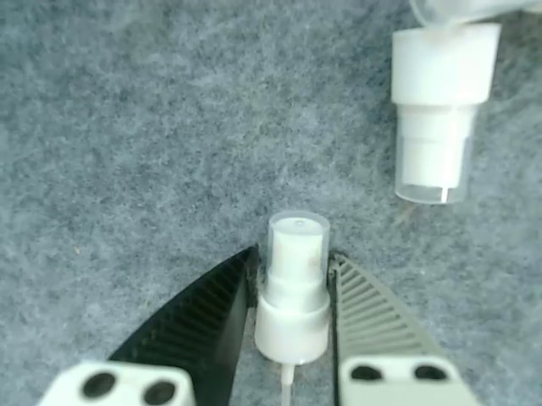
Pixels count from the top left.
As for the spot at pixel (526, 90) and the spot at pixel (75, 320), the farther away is the spot at pixel (75, 320).
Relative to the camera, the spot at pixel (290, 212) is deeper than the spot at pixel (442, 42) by 0.037 metres.
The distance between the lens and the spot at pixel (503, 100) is 0.104 metres.
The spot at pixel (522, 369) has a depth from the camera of 0.131 metres.
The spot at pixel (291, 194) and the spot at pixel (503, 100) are 0.063 metres apart.
